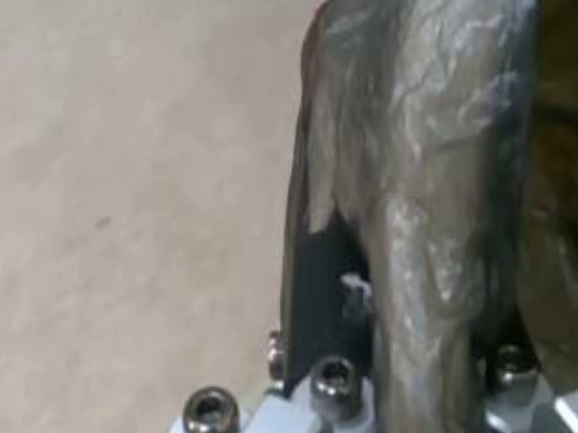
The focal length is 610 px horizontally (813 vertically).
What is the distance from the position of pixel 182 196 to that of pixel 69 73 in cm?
18.8

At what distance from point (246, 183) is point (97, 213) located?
132mm

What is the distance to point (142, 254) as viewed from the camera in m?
0.520

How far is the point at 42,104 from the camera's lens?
62.0cm

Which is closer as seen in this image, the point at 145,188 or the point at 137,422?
the point at 137,422

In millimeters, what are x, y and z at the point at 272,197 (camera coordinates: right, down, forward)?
(-13, -11, 537)

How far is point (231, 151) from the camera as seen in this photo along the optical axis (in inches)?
22.41

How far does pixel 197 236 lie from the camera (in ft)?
1.720

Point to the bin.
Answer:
(442, 99)

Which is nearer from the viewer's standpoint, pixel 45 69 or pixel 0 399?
pixel 0 399

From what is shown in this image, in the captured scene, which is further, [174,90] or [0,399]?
[174,90]

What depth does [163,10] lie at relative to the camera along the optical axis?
678 millimetres

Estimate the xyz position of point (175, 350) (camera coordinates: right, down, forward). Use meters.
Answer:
(-0.085, 0.077, 0.472)

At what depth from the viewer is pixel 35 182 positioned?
1.865ft

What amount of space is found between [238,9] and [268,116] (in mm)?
130

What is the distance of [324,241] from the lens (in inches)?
5.33

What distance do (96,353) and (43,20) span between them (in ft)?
1.122

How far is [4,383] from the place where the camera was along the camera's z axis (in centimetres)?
47.0
